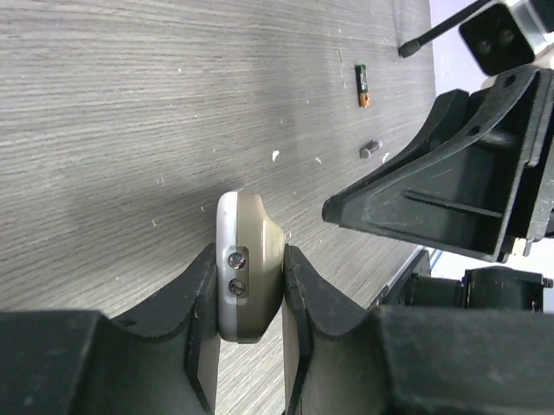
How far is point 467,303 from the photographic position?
1.506 ft

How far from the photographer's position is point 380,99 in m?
0.454

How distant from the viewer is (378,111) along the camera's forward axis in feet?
1.468

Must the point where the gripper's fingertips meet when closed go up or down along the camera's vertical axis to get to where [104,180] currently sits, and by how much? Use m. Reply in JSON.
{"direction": "up", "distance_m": 0.031}

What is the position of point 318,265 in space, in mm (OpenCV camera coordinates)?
(36, 51, 331)

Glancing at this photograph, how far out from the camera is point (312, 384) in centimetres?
6.8

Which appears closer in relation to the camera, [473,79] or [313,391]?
[313,391]

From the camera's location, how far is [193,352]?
7.6 centimetres

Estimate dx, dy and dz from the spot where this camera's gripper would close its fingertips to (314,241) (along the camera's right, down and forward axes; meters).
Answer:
(0.044, 0.011, 0.176)

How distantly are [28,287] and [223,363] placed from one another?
12.9 cm

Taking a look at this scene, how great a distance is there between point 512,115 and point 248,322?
175 mm

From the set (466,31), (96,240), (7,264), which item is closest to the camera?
(7,264)

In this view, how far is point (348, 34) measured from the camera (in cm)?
38.3

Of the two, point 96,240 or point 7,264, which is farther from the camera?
point 96,240

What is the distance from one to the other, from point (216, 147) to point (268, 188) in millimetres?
58

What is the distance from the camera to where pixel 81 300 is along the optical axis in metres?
0.159

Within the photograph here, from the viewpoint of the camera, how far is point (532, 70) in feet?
0.615

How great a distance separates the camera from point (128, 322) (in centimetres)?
7.1

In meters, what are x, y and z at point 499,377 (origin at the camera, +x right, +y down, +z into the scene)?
(0.019, 0.014, 0.032)

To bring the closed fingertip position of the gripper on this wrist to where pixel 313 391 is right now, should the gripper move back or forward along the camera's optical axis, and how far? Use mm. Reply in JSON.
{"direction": "back", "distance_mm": 82}

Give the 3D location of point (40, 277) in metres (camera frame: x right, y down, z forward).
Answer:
(-0.096, 0.028, 0.145)

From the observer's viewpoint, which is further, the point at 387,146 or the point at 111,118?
the point at 387,146

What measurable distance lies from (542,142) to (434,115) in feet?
0.230

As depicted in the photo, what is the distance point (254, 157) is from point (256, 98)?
0.041 meters

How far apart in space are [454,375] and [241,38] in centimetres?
25.2

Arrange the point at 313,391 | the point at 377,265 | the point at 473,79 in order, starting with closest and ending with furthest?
the point at 313,391 → the point at 377,265 → the point at 473,79

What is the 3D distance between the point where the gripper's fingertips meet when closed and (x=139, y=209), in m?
0.069
